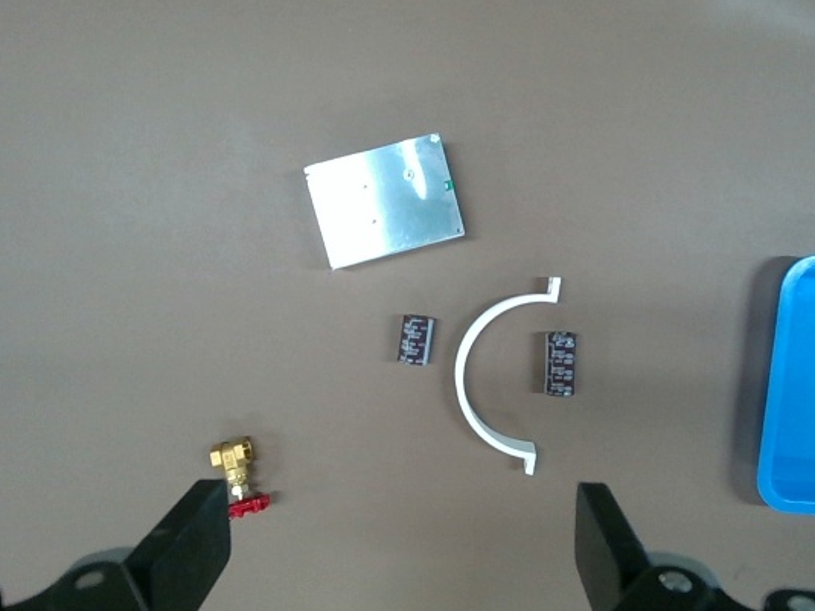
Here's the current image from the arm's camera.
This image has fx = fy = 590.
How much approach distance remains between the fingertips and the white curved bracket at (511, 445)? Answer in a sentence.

It's 0.417 m.

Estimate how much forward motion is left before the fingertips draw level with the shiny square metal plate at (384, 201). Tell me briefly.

Around 0.399 m forward.

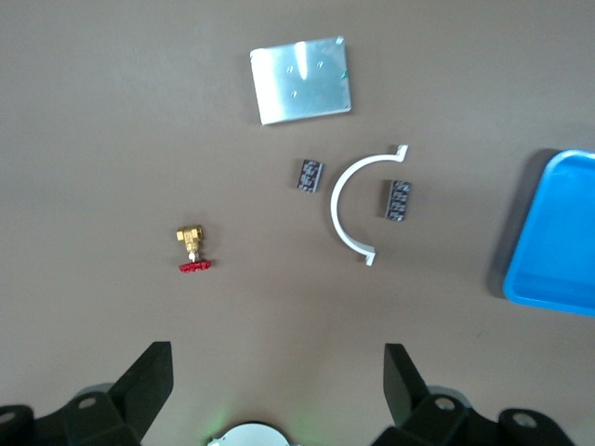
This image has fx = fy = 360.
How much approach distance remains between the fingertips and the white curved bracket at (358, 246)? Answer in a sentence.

It's 0.426 m.

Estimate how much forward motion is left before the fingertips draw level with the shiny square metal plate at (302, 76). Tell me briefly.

Around 0.364 m forward.

